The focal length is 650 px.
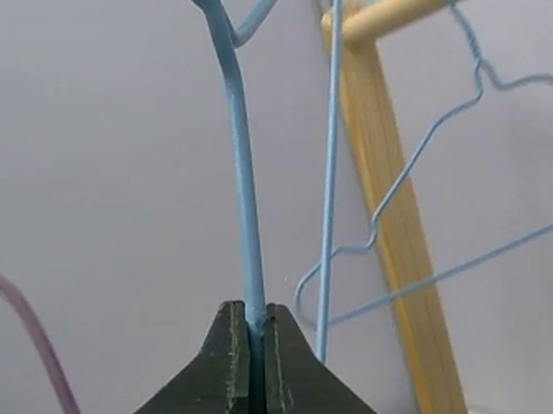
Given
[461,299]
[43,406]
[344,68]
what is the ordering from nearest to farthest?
[344,68]
[43,406]
[461,299]

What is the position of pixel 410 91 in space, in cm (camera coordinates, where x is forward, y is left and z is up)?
(91.7, -18.8, 16.2)

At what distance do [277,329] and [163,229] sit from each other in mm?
759

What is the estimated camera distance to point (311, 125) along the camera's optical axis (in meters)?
0.998

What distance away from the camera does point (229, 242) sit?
915mm

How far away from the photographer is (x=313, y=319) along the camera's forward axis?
97.4 centimetres

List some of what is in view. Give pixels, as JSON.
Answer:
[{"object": "light blue hanger", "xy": [237, 132]}]

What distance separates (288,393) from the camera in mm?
91

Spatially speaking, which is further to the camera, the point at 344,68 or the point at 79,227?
the point at 79,227

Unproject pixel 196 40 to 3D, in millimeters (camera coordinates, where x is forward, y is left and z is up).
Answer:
(912, 112, 233)

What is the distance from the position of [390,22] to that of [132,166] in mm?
439

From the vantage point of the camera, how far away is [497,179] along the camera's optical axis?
0.830 m

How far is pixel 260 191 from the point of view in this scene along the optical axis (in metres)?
0.945

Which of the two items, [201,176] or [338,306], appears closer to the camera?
[201,176]

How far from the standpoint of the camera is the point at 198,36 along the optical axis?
3.000 ft

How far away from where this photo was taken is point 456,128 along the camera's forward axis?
866 mm

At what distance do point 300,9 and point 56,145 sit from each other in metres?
0.432

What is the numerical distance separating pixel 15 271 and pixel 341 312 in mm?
485
